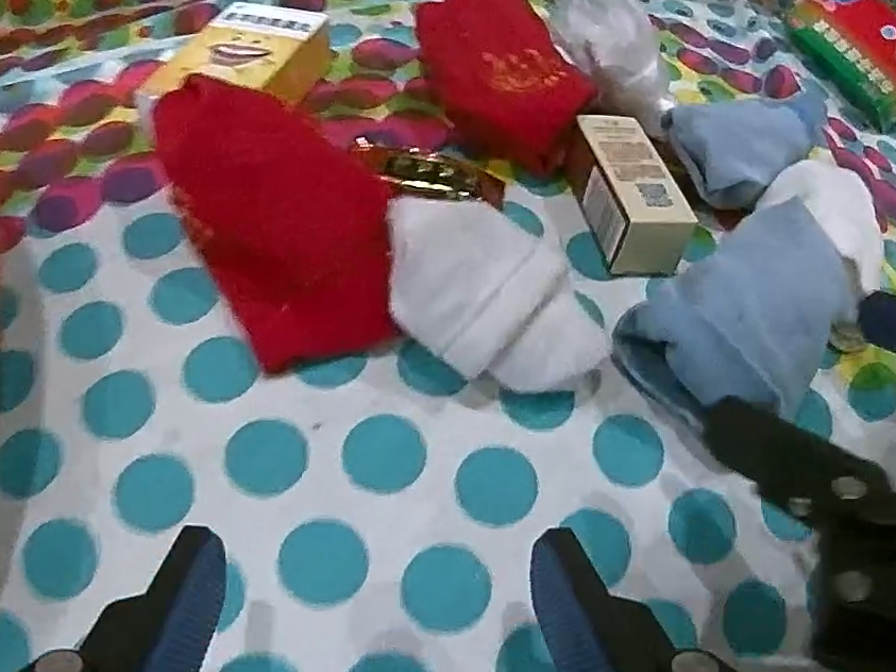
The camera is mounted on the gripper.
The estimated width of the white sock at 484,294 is 4.3 cm.
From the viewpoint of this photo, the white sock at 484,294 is 17.6 cm away.
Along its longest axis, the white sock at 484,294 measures 6.9 cm.
